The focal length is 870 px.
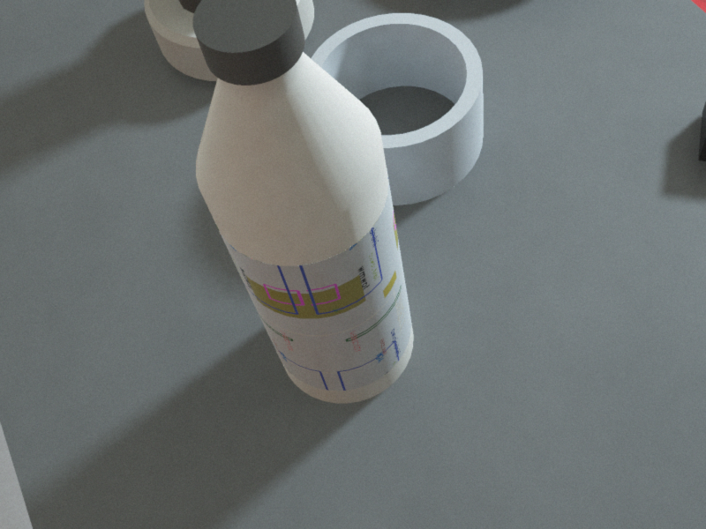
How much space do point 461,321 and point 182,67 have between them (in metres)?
0.234

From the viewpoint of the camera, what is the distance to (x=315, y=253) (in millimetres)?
295

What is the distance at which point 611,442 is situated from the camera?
14.93 inches

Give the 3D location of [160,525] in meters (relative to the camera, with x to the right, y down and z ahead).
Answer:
(-0.085, 0.116, 0.386)

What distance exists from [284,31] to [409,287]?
0.212 m

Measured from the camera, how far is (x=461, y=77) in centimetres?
46.1

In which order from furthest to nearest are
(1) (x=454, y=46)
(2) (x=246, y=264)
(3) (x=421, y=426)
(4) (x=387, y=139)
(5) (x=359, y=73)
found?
(5) (x=359, y=73)
(1) (x=454, y=46)
(4) (x=387, y=139)
(3) (x=421, y=426)
(2) (x=246, y=264)

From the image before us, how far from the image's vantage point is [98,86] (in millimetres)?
534

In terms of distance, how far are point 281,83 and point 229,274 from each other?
20.9cm

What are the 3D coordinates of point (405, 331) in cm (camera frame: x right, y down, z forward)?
(2.3, 3.0, 38.9)

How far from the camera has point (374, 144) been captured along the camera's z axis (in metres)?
0.291

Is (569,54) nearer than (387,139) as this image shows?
No

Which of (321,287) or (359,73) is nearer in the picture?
(321,287)

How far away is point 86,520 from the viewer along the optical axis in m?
0.392

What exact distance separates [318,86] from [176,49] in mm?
266

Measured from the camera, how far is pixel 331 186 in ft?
0.910

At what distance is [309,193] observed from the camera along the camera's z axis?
0.275 metres
